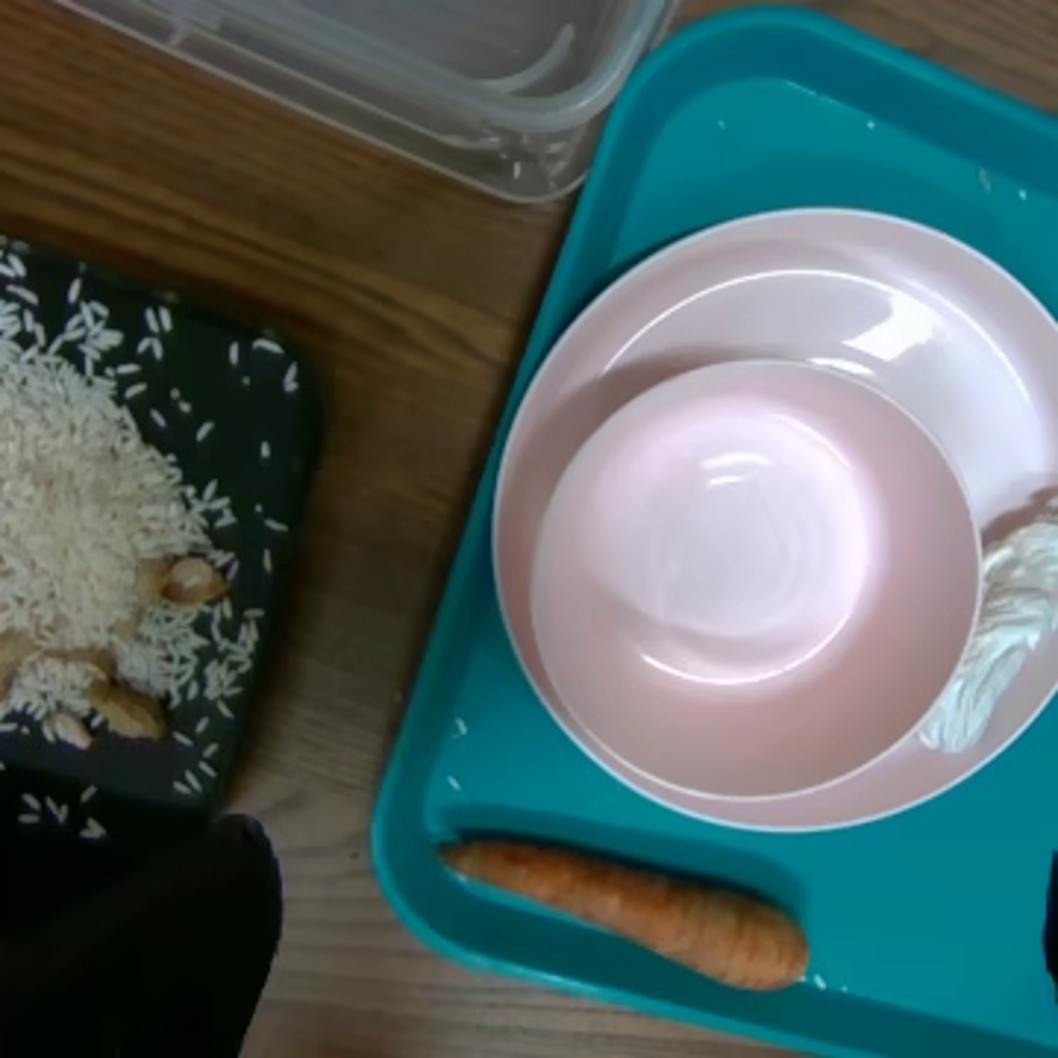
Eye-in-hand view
Size comparison in the real world: which is bigger, the plate seen at <850, 292> or the pink bowl seen at <759, 533>? Answer in JSON. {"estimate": "plate"}
Which 3D move takes the carrot seen at <700, 924> to the pink bowl seen at <759, 533>, stated as camera left/right, up/down and forward/back distances? [centimetres] Use signs: + is right and up and forward. Answer in JSON. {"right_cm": 1.7, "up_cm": 12.4, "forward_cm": -1.1}
Which way, up or down in the image, would the pink bowl seen at <759, 533> have to slide to end up at the plate seen at <850, 292>? Answer in JSON. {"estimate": "up"}
In which direction, left or right, would the plate seen at <850, 292> need to slide to be horizontally centred in this wrist-camera image? Answer in JSON. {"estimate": "left"}
